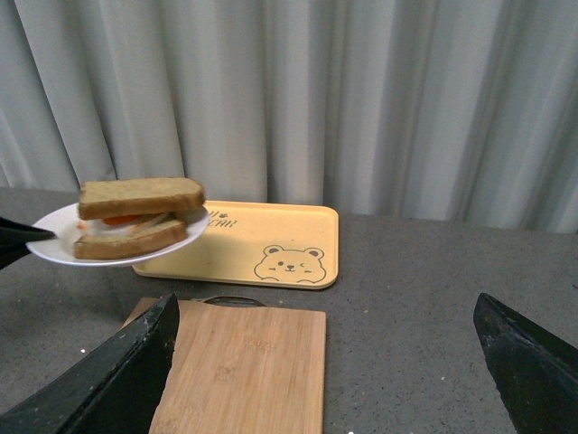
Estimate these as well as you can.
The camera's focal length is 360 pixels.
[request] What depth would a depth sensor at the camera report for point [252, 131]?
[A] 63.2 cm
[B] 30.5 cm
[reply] A
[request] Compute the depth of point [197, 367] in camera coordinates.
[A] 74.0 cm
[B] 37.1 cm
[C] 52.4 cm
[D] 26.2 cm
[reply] B
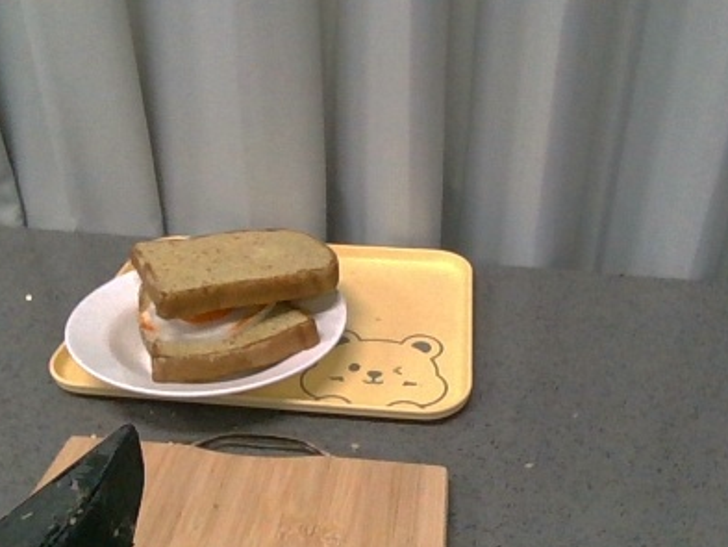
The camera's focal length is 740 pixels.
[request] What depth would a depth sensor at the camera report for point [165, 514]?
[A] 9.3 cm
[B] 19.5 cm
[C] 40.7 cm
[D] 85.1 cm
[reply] C
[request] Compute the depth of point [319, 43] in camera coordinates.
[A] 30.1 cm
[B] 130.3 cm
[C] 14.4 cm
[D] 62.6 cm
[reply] D
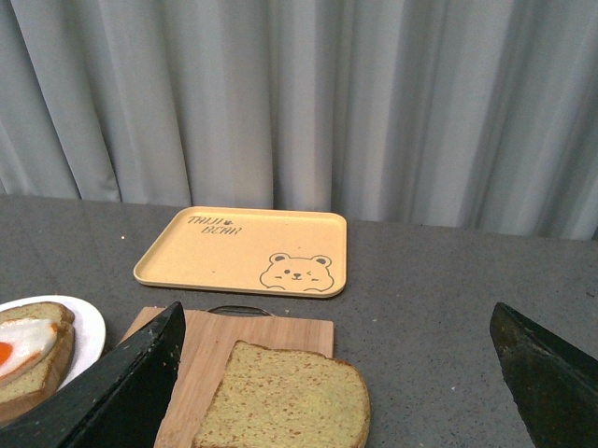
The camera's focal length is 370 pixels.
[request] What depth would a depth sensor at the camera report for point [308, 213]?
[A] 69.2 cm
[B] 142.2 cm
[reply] A
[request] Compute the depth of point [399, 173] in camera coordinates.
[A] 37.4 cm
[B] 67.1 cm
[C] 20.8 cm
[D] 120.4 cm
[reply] B
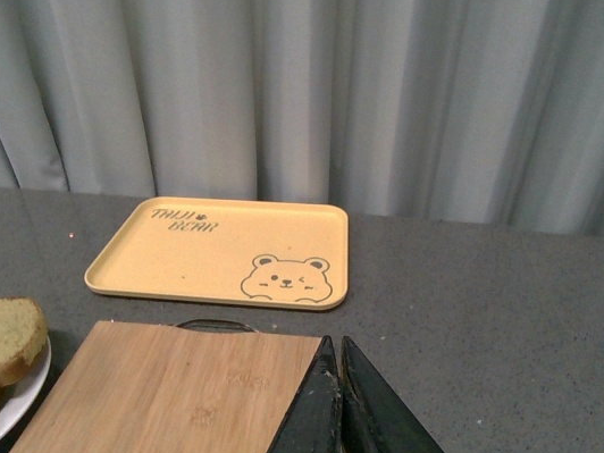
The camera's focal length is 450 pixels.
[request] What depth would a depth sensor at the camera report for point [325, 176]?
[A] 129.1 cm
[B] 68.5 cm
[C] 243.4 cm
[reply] B
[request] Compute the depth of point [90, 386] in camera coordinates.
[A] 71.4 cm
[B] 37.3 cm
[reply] B
